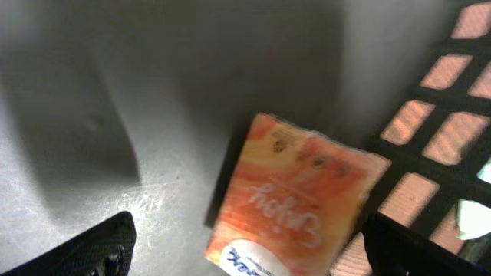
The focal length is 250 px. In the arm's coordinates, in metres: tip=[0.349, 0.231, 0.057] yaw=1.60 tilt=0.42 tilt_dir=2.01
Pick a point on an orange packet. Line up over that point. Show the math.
Orange packet: at (295, 203)
Where the gripper would land: (232, 207)
Error right in the picture ≈ 0.019 m
Error up in the picture ≈ 0.007 m
Picture right, in the arm's axes = (cos(yaw), sin(yaw)) = (cos(1.60), sin(1.60)) = (-0.029, 1.000)
Picture up, in the arm's axes = (-sin(yaw), cos(yaw)) = (-1.000, -0.029)
Move = error right * picture right + error up * picture up = 0.019 * (-0.029, 1.000) + 0.007 * (-1.000, -0.029) = (-0.008, 0.019) m
New position = tip + move = (0.349, 0.231) + (-0.008, 0.019) = (0.341, 0.250) m
Distance to move = sqrt((-0.008)^2 + 0.019^2) = 0.021 m
Lined up before moving (within 0.02 m)? 0.021 >= 0.02, so no
